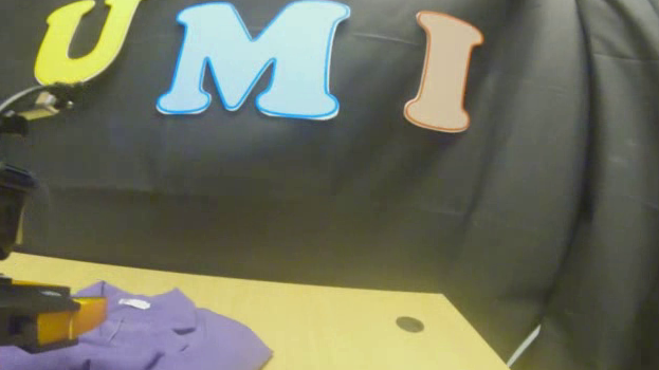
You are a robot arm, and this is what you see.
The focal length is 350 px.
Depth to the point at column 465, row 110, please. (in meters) 0.649
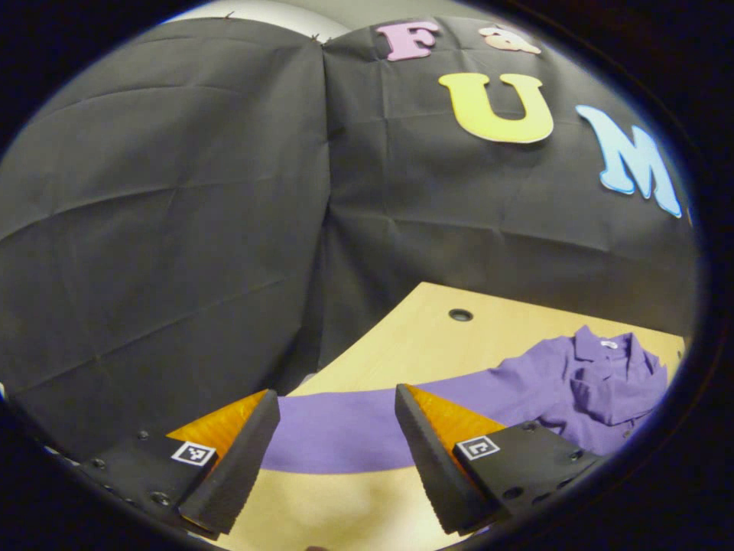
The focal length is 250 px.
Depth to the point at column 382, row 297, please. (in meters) 0.888
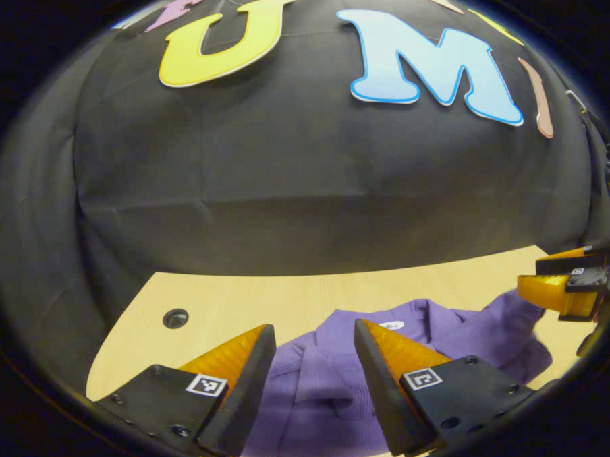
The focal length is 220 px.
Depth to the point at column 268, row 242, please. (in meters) 0.459
